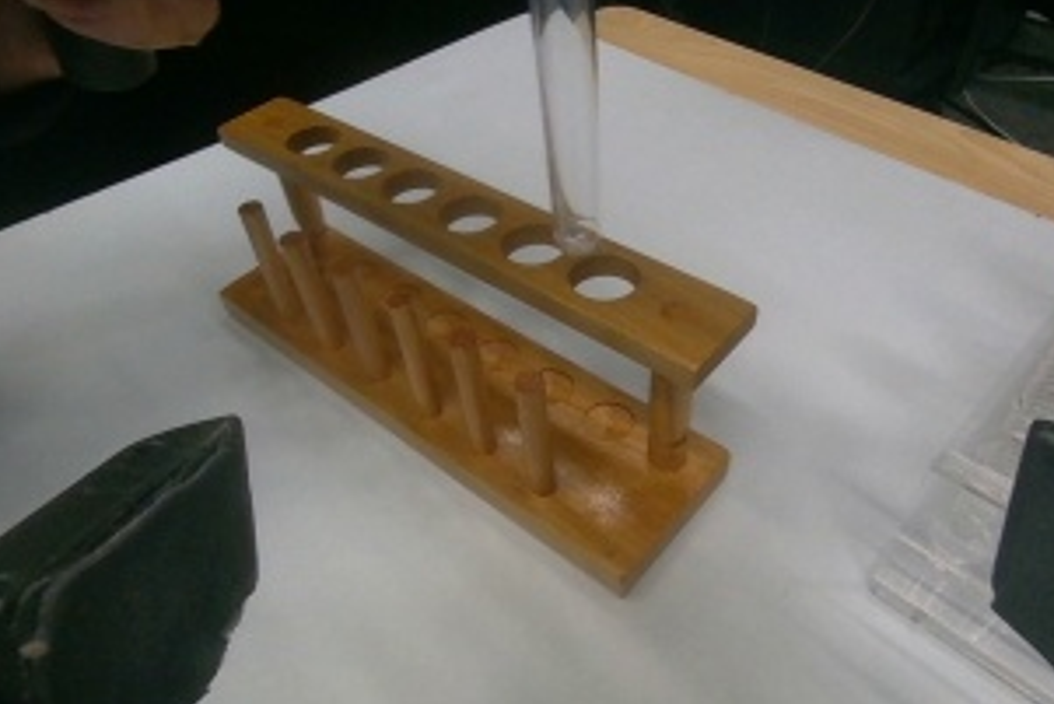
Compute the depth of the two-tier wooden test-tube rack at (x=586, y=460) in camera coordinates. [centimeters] The camera is 28.2 cm from the two-tier wooden test-tube rack at (x=586, y=460).
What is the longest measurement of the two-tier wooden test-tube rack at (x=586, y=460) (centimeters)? That's around 25.2 cm.
